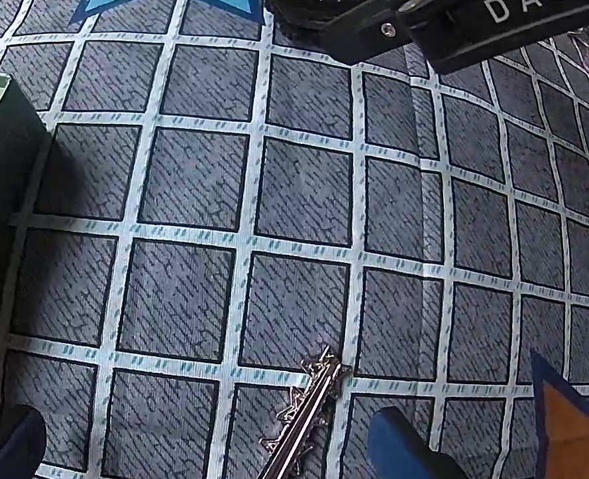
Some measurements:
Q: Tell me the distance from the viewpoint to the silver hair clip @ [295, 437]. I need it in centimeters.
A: Roughly 12.0 cm from the viewpoint.
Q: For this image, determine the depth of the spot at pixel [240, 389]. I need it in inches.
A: Roughly 4.8 in from the viewpoint.
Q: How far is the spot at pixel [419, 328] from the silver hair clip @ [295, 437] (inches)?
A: approx 2.3 in
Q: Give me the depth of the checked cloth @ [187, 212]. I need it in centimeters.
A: The camera is 13.5 cm from the checked cloth @ [187, 212].
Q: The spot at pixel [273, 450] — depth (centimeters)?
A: Approximately 11.9 cm.
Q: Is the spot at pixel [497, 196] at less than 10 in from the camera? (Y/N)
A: Y
